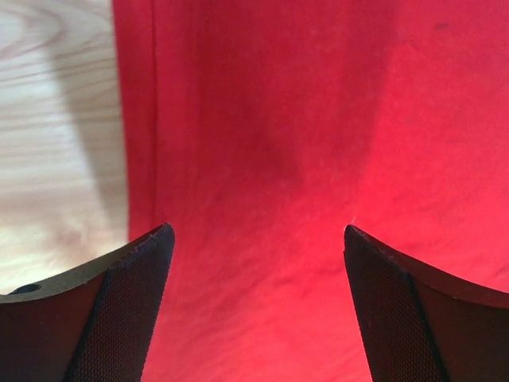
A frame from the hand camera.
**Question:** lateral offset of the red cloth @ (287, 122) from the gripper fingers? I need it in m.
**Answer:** 0.014 m to the right, more or less.

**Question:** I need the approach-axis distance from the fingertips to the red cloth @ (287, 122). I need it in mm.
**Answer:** Roughly 44 mm.

